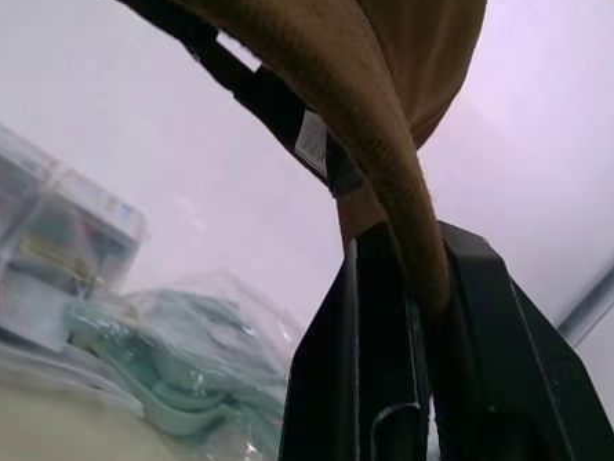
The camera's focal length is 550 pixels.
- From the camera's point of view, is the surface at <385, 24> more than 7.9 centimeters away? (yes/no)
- Yes.
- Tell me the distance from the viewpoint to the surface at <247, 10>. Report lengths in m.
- About 0.056 meters.
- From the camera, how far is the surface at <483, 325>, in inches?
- About 2.6 inches.
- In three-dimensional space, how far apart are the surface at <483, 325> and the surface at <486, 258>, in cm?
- About 1.1 centimeters.
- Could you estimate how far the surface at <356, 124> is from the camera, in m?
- About 0.061 meters.
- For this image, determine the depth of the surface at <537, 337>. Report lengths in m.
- About 0.065 meters.
